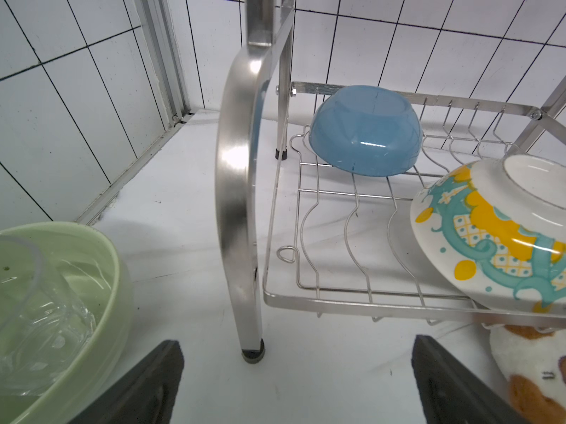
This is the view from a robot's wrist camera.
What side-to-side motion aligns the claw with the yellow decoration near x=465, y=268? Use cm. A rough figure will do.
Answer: right by 11cm
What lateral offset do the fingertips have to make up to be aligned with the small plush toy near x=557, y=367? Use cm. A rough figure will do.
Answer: right by 17cm
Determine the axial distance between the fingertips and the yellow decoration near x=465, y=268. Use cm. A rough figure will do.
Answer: approximately 6cm
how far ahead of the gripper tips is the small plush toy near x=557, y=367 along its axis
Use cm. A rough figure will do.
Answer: approximately 3cm
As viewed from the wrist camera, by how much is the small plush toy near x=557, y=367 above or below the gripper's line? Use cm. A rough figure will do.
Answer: down by 6cm
